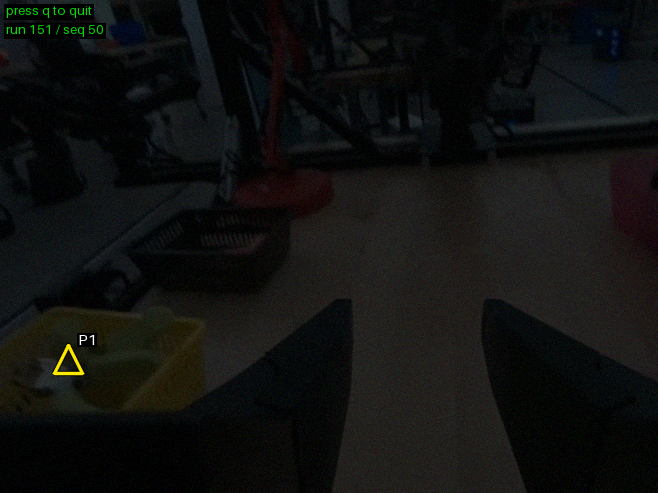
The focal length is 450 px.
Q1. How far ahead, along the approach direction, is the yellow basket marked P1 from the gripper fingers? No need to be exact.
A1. 177 millimeters.

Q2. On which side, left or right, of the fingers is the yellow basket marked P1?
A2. Left.

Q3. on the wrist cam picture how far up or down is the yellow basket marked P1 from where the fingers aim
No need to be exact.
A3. 137 millimeters down.

